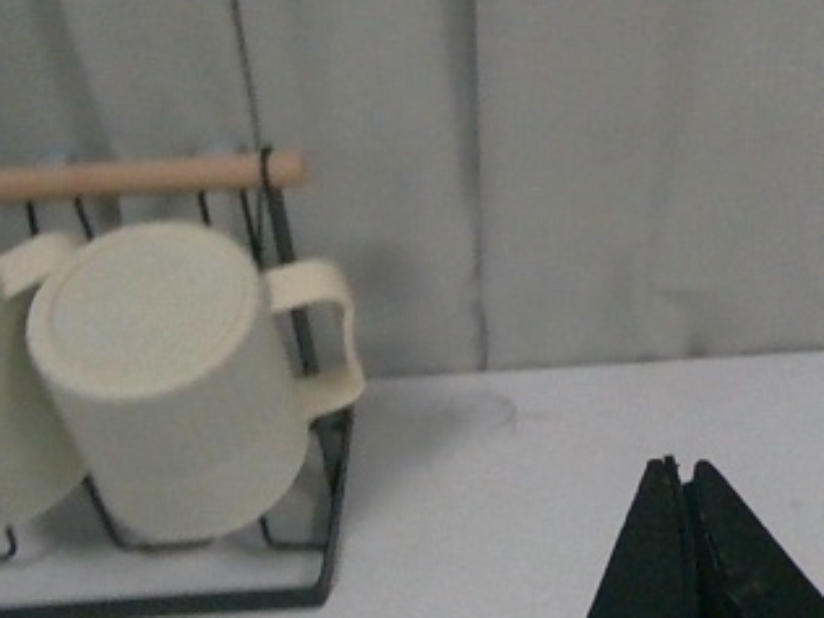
Should the cup be slid right or left to be centred horizontally, assuming the camera doesn't move?
A. left B. right

B

Is the width of the cup smaller than 200 millimetres?
A. Yes B. No

A

